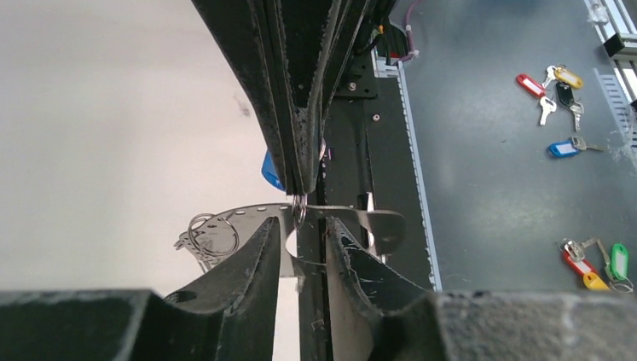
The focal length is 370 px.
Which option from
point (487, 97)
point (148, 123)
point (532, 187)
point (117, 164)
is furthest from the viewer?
point (487, 97)

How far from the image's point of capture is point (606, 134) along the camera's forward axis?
555mm

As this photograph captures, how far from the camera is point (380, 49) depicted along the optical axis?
544 mm

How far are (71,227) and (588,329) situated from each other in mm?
447

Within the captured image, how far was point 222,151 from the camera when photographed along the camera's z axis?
44.1cm

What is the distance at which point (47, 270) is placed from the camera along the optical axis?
0.356 m

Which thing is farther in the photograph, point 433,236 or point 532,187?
point 532,187

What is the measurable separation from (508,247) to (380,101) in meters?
0.245

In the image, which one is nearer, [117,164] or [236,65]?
[236,65]

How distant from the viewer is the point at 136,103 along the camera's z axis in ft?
1.458

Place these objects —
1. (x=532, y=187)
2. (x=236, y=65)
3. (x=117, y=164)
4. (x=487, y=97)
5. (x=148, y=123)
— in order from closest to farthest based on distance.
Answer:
(x=236, y=65)
(x=117, y=164)
(x=148, y=123)
(x=532, y=187)
(x=487, y=97)

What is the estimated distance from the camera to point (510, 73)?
0.570 m

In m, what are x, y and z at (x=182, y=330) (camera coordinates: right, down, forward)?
(-0.016, 0.018, 0.042)

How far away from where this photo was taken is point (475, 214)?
0.462 m

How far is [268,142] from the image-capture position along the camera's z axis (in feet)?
0.383

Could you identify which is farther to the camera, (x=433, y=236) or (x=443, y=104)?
(x=443, y=104)

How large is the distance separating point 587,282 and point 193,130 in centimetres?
51.1

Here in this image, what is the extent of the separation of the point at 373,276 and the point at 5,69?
54.7cm

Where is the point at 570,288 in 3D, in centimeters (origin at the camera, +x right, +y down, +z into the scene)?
(30.3, 13.0, 44.6)

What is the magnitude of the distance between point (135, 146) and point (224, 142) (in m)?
0.104

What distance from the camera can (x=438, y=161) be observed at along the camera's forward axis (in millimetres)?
484

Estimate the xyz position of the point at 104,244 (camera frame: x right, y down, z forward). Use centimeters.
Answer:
(-22.5, 6.7, 37.5)

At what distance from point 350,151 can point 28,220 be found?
0.367 metres
